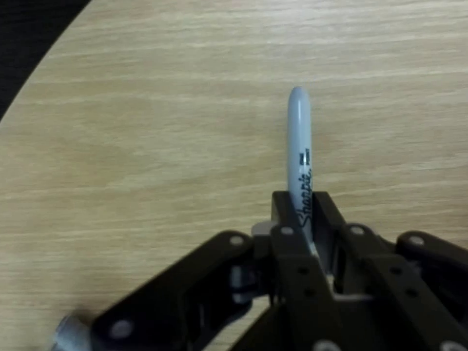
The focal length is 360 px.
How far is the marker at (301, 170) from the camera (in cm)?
16.5
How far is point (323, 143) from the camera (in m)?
0.195
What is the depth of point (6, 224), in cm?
22.4
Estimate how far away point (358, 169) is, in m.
0.194
